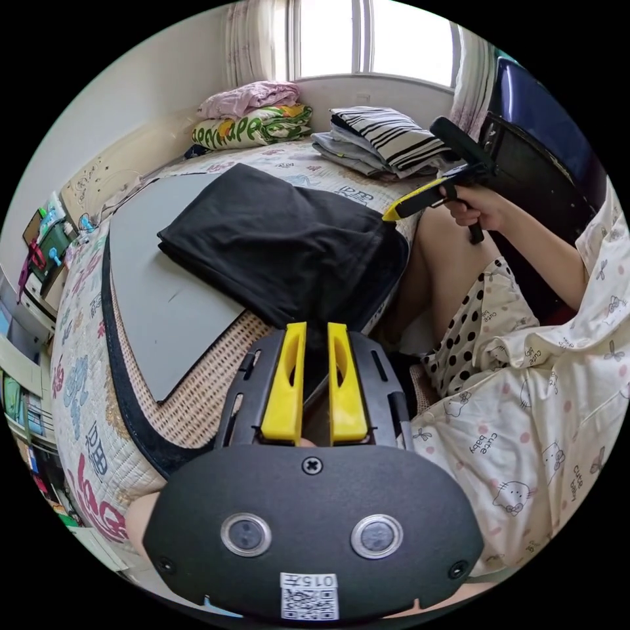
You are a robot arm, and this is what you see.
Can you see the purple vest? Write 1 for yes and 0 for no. 0
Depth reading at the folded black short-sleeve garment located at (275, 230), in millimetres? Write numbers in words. three hundred four millimetres
